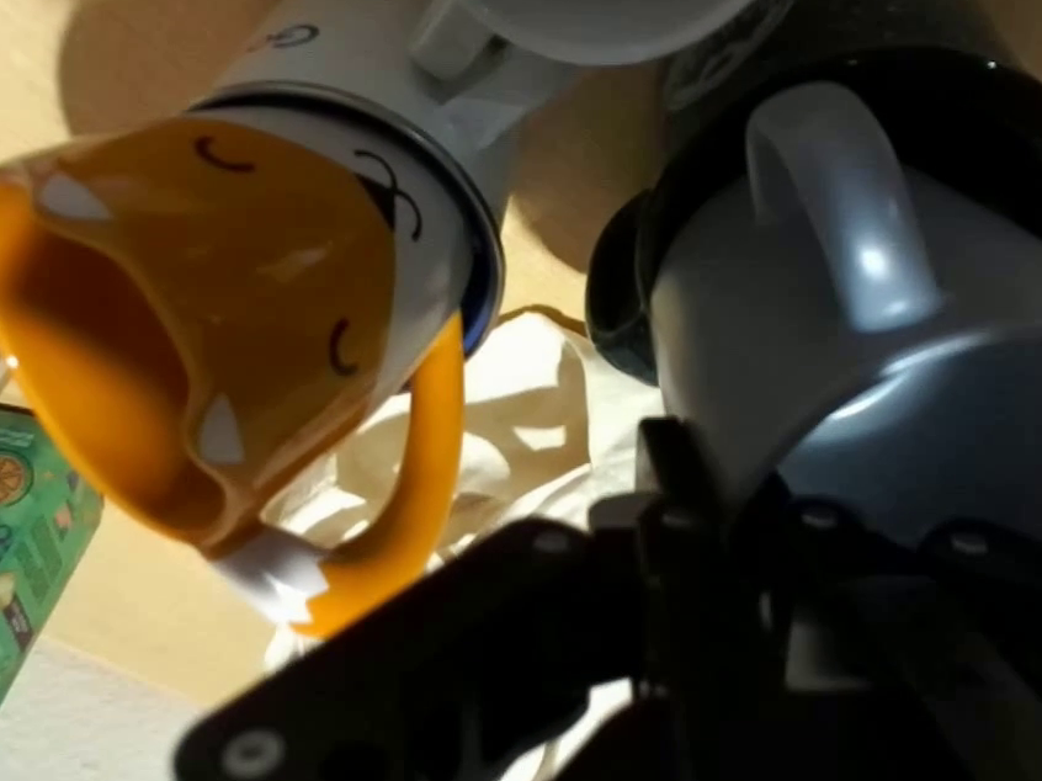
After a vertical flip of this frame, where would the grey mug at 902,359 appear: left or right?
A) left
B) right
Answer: B
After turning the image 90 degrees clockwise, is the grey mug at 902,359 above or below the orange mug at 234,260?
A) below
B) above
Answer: A
